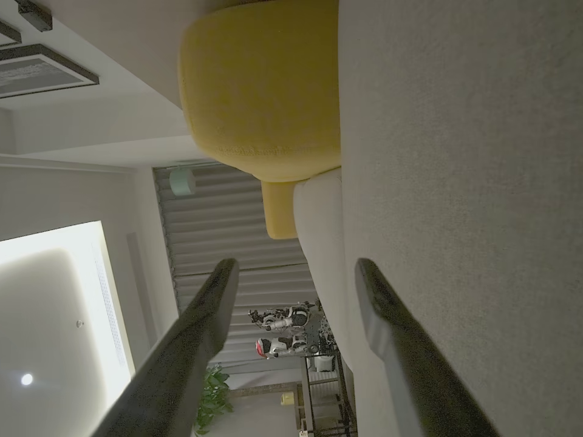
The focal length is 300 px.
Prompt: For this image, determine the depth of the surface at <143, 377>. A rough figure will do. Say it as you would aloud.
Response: Six centimetres.

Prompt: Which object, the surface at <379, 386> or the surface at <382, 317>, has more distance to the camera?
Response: The surface at <379, 386>.

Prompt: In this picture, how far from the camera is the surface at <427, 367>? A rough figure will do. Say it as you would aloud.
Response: Six centimetres.

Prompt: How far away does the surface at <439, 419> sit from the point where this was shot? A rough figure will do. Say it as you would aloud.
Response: Five centimetres.

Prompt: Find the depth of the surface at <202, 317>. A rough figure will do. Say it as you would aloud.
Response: Eight centimetres.

